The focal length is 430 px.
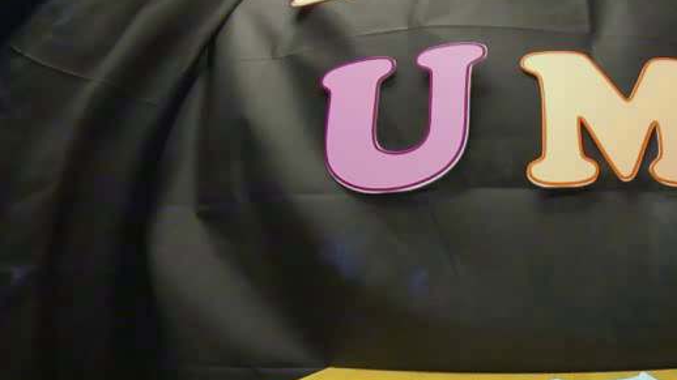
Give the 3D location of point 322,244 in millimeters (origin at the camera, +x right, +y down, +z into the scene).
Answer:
(-28, 104, 723)

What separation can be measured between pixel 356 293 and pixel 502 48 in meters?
0.546

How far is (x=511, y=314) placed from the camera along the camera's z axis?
0.563 metres

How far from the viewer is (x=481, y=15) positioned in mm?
732

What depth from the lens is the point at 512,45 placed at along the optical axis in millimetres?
683

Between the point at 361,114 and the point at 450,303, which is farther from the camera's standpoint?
the point at 361,114

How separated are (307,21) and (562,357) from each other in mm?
935

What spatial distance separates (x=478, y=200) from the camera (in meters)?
0.622

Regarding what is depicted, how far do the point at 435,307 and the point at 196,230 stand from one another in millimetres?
502

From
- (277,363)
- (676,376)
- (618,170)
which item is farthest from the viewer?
(277,363)

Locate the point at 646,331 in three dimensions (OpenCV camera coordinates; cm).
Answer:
(44.8, 22.6, 45.7)

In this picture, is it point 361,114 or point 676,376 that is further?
point 361,114

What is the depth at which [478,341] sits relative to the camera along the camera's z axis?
1.909 feet

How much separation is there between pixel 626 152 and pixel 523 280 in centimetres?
28.9

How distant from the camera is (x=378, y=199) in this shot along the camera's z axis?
0.696m

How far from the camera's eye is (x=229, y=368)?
2.378 ft

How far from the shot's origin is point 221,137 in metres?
0.865

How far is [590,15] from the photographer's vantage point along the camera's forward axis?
25.32 inches

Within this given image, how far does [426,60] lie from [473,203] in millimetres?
323

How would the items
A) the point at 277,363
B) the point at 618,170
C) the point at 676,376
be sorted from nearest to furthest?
the point at 676,376, the point at 618,170, the point at 277,363

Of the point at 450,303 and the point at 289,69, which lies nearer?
the point at 450,303

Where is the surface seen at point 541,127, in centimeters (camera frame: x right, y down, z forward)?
(30.9, -12.7, 61.4)

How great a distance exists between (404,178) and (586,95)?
336 mm
